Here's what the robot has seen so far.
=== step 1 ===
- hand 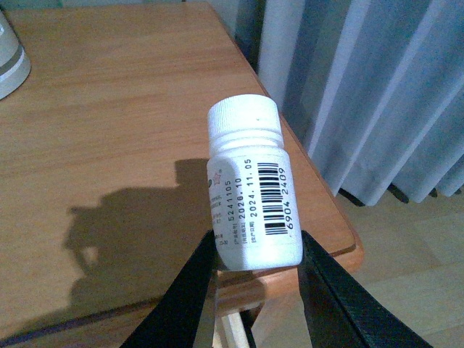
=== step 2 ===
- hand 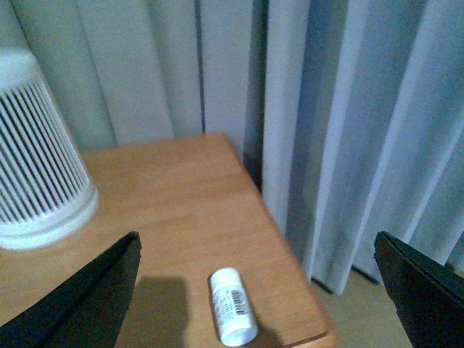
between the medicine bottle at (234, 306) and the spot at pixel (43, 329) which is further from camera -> the medicine bottle at (234, 306)
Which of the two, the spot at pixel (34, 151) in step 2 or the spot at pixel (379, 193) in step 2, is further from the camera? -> the spot at pixel (379, 193) in step 2
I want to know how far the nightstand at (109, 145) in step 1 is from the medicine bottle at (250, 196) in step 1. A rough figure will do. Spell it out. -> sixteen centimetres
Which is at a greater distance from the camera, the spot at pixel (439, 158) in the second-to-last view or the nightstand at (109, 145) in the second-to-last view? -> the spot at pixel (439, 158) in the second-to-last view
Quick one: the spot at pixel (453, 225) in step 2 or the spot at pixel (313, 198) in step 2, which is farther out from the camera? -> the spot at pixel (453, 225) in step 2
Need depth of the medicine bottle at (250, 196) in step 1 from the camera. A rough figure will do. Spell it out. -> nine centimetres
